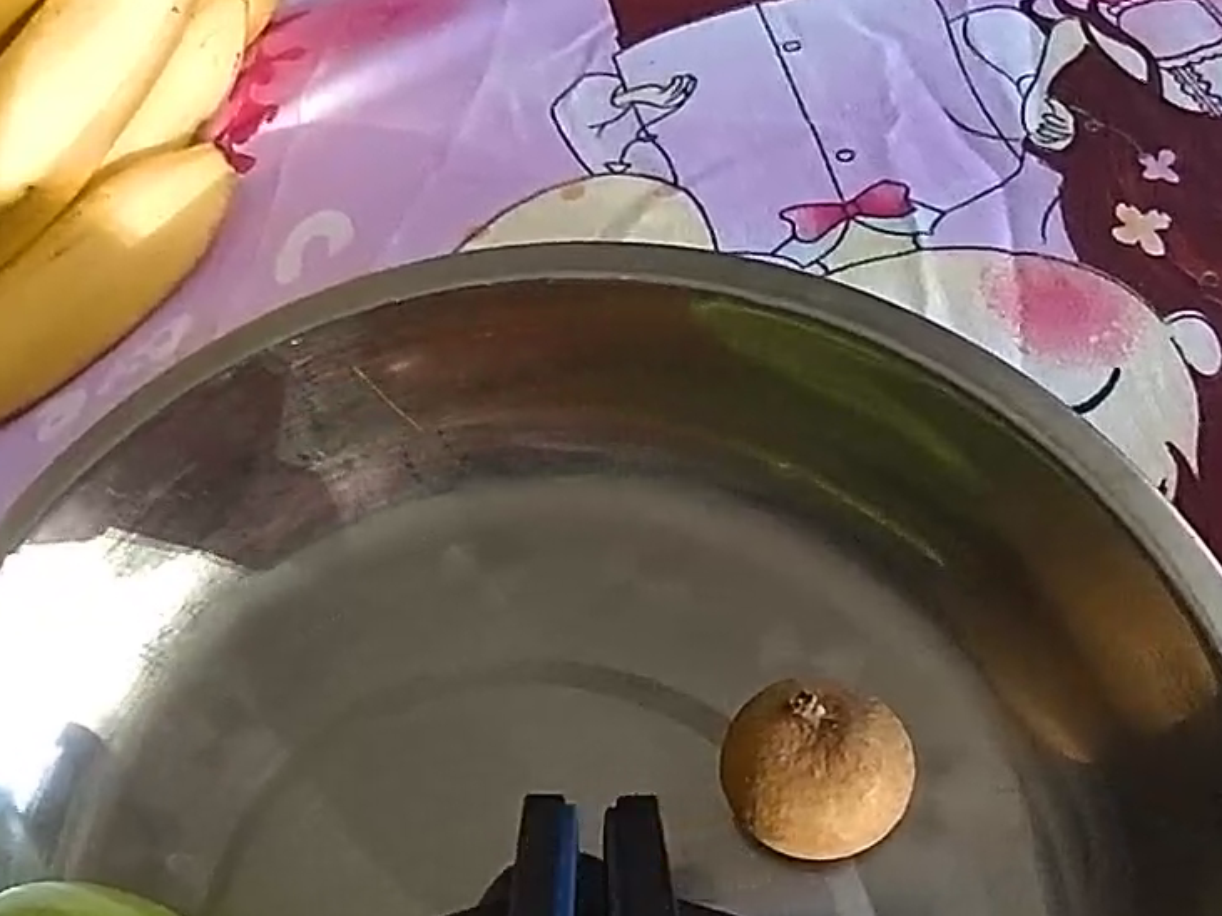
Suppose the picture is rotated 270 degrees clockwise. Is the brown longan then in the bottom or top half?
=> Top.
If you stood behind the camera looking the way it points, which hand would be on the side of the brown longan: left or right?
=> Right.
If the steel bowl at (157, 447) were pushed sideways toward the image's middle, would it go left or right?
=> Right.
